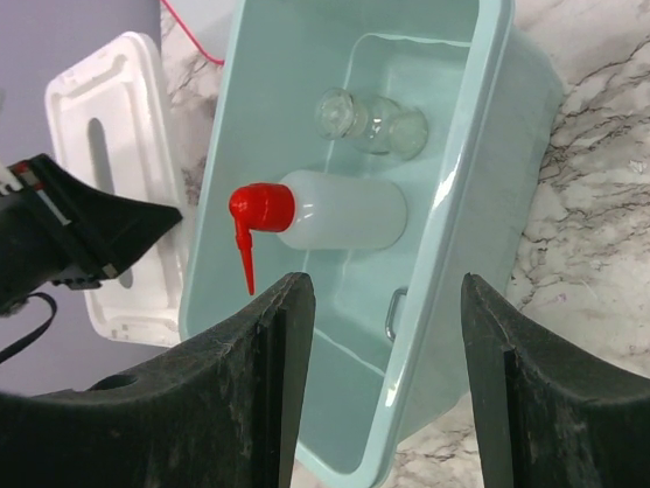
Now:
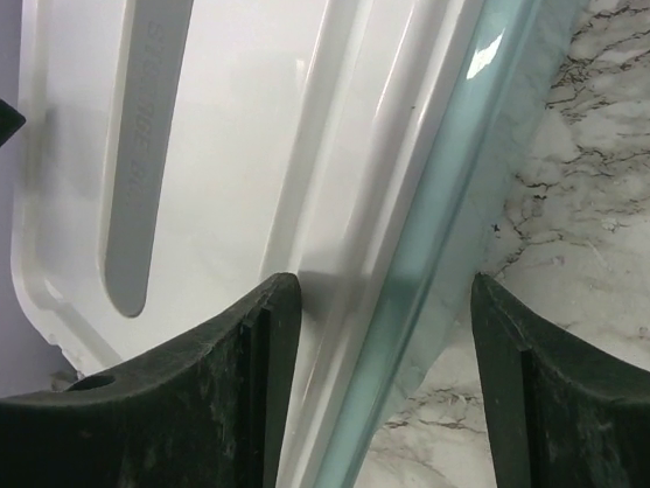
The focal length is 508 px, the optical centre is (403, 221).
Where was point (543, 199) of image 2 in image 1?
[545, 250]
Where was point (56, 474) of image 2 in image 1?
on the gripper
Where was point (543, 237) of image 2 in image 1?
[548, 280]
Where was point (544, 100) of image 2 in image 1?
[536, 178]
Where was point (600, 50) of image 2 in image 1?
[573, 139]
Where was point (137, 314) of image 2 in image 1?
hidden
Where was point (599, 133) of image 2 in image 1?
[580, 197]
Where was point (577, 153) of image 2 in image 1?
[565, 213]
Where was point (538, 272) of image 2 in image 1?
[547, 309]
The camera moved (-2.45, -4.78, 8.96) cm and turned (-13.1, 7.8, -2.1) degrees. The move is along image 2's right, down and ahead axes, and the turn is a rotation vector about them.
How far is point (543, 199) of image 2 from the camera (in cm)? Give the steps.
Match in image 1: (545, 250)
Lens distortion: small
Corrected for the turn = (545, 250) rotated by (13.1, -7.8, 2.1) degrees = (475, 138)
Disparity in x = 475 − 543 = -68 px
Pixels from centre = 475 − 403 = 72 px
Depth = (focal length × move right − pixels from centre × move ahead) ÷ disparity = (508 × (-2.45) − 72 × 8.96) ÷ (-68) = (-1244.6 − 645.12) ÷ (-68) = -1889.72 ÷ (-68) = 27.8 cm
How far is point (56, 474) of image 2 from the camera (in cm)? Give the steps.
Match in image 1: it moves with the camera, so can't triangulate
Estimated depth ≈ 5.0 cm
